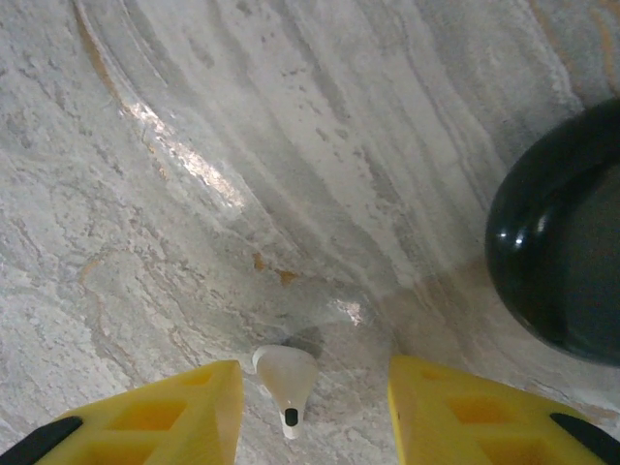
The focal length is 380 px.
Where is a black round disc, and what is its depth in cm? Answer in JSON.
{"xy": [554, 218], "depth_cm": 6.0}
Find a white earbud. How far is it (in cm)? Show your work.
Position in the image: (287, 370)
Endpoints: (273, 395), (317, 375)
Size in pixels = √((317 - 273)² + (395 - 375)²) = 48 px
True size ≈ 1.3 cm
Depth = focal length · true size / size in pixels = 380 · 1.3 / 48 = 10.3 cm
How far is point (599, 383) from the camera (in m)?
0.09
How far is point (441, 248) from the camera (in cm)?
8.3
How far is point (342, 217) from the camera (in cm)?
8.4
